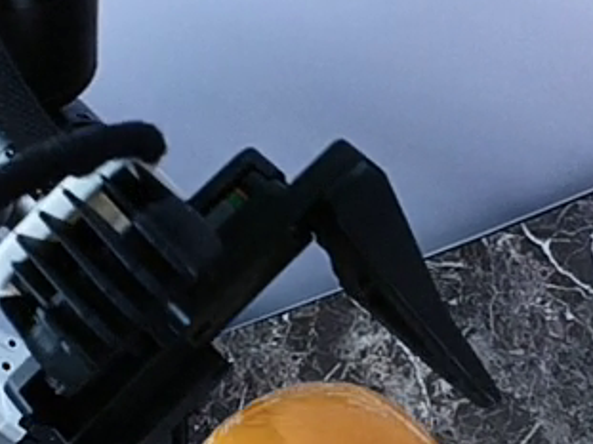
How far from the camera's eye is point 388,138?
0.59m

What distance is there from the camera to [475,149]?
60.6 cm

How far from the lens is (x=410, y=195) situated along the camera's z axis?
2.050ft

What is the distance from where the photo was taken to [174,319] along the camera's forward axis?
162 mm

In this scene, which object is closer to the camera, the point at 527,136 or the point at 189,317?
the point at 189,317

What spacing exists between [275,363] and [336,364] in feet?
0.20

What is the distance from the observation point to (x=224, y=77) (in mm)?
537

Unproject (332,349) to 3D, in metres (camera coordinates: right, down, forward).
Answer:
(0.032, 0.113, 0.572)

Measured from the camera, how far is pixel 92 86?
525 millimetres

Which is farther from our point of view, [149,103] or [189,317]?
[149,103]

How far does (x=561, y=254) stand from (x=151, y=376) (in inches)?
18.56

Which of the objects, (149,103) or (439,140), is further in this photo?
(439,140)

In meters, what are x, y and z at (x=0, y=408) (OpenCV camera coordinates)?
(-0.198, 0.124, 0.394)

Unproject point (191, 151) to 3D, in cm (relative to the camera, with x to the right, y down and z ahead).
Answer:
(-9.3, -6.2, 57.1)

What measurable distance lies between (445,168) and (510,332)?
0.582 ft

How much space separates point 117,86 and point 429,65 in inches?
10.60

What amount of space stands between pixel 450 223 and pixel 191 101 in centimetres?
28.8

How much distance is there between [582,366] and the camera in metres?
0.46

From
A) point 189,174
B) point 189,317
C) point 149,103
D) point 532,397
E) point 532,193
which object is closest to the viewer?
point 189,317

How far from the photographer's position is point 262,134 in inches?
22.46

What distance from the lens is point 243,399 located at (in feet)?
1.85

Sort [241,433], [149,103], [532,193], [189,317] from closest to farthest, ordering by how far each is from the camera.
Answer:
[241,433], [189,317], [149,103], [532,193]

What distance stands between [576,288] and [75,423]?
0.46m
